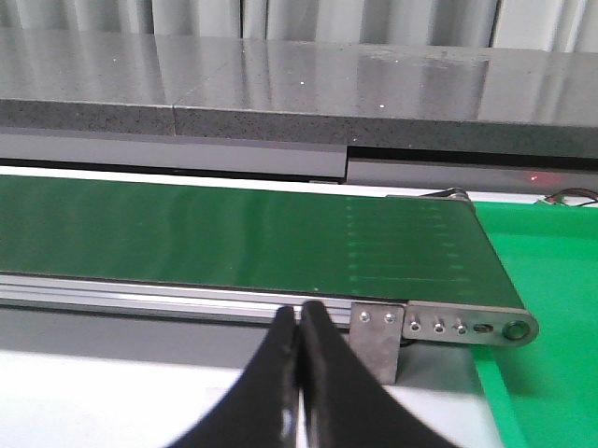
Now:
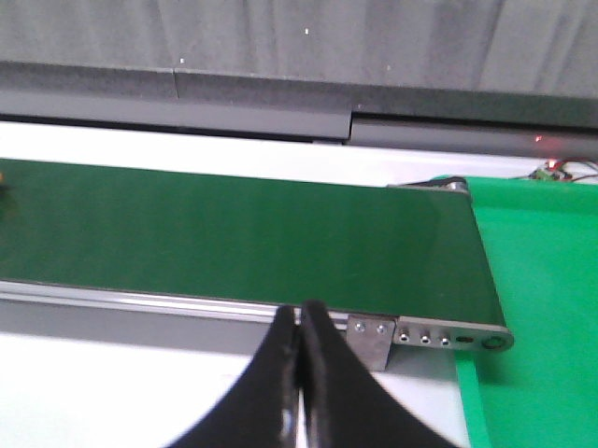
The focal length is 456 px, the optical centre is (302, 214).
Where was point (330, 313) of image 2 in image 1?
[331, 304]
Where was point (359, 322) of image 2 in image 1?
[364, 310]
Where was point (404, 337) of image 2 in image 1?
[414, 325]
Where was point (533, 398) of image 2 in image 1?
[567, 406]
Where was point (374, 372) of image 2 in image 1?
[382, 383]
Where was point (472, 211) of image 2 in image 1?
[476, 217]
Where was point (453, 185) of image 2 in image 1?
[454, 195]
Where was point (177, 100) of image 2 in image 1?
[174, 138]
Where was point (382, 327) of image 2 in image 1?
[390, 315]
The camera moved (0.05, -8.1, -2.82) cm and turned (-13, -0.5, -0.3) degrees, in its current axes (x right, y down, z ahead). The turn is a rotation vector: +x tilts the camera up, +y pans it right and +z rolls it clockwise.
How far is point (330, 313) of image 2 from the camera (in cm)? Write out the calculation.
In image 1: (331, 304)
Lens distortion: small
Without the rotation = (331, 304) rotated by (13, 0.5, 0.3) degrees = (334, 200)
Shift in y = 200 - 313 = -113 px
Pixels from centre = 200 - 214 = -14 px
Depth = (focal length * move down - pixels from centre * move ahead) / shift = (456 * (-8.1) - (-14) * (-2.82)) / (-113) = (-3693.6 - 39.48) / (-113) = -3733.08 / (-113) = 33.0 cm
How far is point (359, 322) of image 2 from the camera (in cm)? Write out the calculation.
In image 1: (364, 310)
Lens distortion: small
Without the rotation = (364, 310) rotated by (13, 0.5, 0.3) degrees = (366, 206)
Shift in y = 206 - 322 = -116 px
Pixels from centre = 206 - 214 = -8 px
Depth = (focal length * move down - pixels from centre * move ahead) / shift = (456 * (-8.1) - (-8) * (-2.82)) / (-116) = (-3693.6 - 22.56) / (-116) = -3716.16 / (-116) = 32.0 cm
